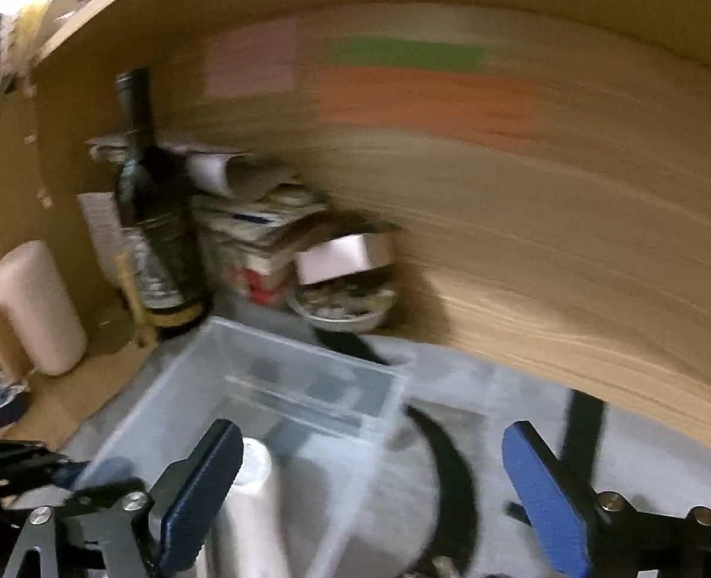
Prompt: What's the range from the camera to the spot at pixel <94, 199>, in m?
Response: Somewhere near 0.353 m.

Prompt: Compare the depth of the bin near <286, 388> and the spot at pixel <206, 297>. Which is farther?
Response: The spot at pixel <206, 297> is the more distant one.

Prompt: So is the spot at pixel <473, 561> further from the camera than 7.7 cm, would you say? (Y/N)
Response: Y

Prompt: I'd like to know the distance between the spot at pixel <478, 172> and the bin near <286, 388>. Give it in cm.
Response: It's about 25.6 cm.

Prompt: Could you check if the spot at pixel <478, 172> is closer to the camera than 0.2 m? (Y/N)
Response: N

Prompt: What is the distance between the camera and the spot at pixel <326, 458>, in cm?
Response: It's about 26.2 cm away.

